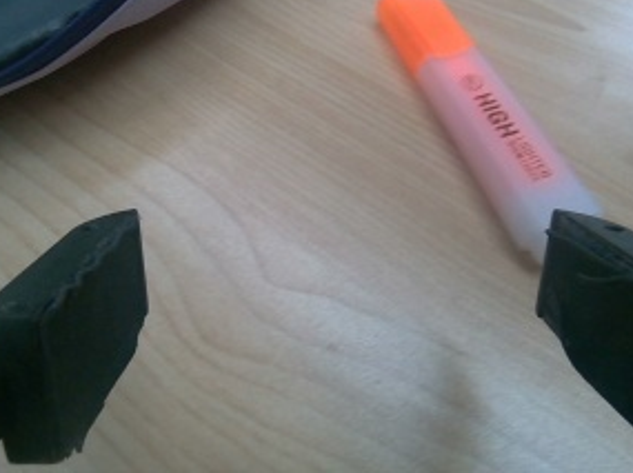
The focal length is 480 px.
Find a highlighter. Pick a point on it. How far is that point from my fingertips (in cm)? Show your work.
Where the fingertips would meet: at (337, 234), depth ~ 11.2 cm
Highlighter: at (478, 116), depth ~ 15.7 cm
Ahead = object depth - fingertip depth = 15.7 - 11.2 = 4.5 cm
Right of the fingertips ~ 5.0 cm
Down from the fingertips ~ -3.6 cm
Distance = sqrt(ahead**2 + right**2 + down**2) = sqrt(4.5**2 + 5.0**2 + (-3.6)**2) = 7.6 cm
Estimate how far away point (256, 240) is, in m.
0.153
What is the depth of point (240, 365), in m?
0.134
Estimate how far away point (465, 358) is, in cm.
13.2
